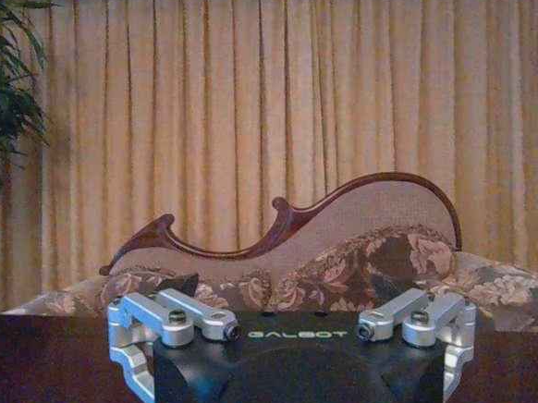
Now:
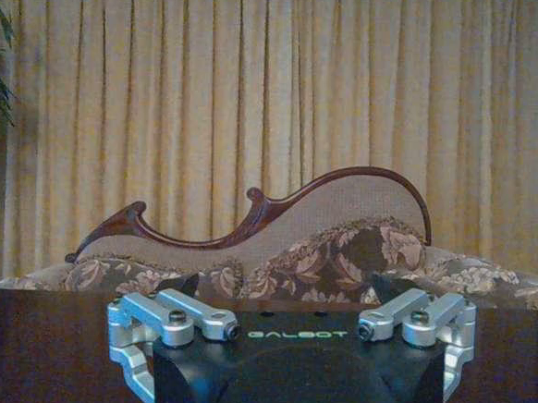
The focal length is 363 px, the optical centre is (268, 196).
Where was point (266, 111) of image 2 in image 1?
[288, 119]
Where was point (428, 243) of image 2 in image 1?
[458, 250]
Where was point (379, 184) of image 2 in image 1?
[405, 190]
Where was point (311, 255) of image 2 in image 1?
[339, 264]
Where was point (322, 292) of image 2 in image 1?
[350, 302]
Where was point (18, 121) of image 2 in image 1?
[52, 140]
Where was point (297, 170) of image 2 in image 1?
[321, 178]
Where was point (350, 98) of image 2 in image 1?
[373, 102]
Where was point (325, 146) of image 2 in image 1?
[349, 151]
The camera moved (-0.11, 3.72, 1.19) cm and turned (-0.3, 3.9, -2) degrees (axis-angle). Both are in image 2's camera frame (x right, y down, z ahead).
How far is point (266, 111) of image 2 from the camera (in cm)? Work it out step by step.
In image 1: (288, 119)
Lens distortion: small
Corrected for the turn = (288, 119) rotated by (0.3, -3.9, 2) degrees = (266, 117)
Shift in y = 117 - 111 = 6 px, too small to triangulate
Estimated depth ≈ 219.2 cm
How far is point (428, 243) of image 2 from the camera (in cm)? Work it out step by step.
In image 1: (458, 250)
Lens distortion: small
Corrected for the turn = (458, 250) rotated by (0.3, -3.9, 2) degrees = (426, 252)
Shift in y = 252 - 243 = 9 px, too small to triangulate
Estimated depth ≈ 164.5 cm
